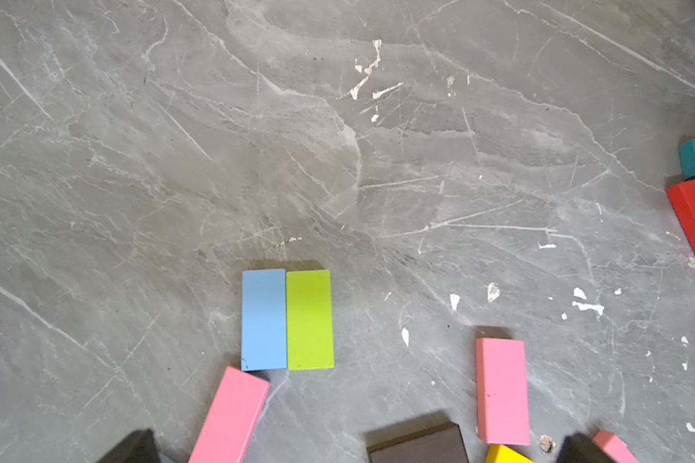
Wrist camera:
Question: Express, in the camera's frame, the shift needed to bring the green block at x=310, y=318 to the location of the dark brown block at x=419, y=462: left/right, up/down, forward/back. Roughly is fine.
Answer: right 7 cm; down 8 cm; back 2 cm

Question: in this photo, which way does the dark brown block at x=419, y=462 have to slide to end up at the pink block at x=229, y=428: right or left?
Answer: left

Question: For the dark brown block at x=419, y=462 to reach the light blue block at x=263, y=318, which vertical direction in the image does it need to move?
Answer: up

Question: Along the horizontal axis, is the end effector right of the light blue block at x=263, y=318? Return a boolean.
Answer: true

Question: To drag the pink block at x=229, y=428 across to the light blue block at x=263, y=318, does it go up or down in the image?
Answer: up

